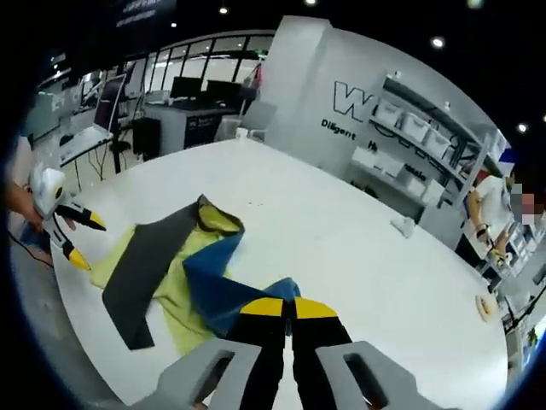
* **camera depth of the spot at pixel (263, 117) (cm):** 210.9
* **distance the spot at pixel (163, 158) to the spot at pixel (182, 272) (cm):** 57.6
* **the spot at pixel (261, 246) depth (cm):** 42.4
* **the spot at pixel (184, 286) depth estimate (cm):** 25.8
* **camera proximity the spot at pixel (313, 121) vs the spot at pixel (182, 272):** spot at pixel (182, 272)
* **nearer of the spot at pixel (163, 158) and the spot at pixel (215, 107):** spot at pixel (163, 158)
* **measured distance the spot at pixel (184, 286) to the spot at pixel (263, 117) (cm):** 231.4
